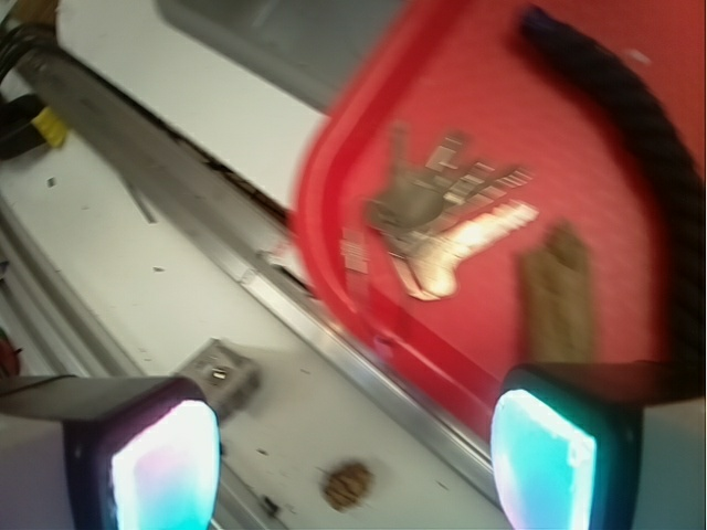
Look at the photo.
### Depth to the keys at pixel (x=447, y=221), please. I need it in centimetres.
14.4cm.

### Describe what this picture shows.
A blurry view past two glowing gripper fingers shows a bunch of keys, a brown object and a dark rope-like item on a red tray, beside a white surface with metal rails and scattered debris.

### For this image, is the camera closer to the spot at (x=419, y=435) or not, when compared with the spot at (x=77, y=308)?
Yes.

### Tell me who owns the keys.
The photo can't show who owns the keys.

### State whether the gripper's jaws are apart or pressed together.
Apart

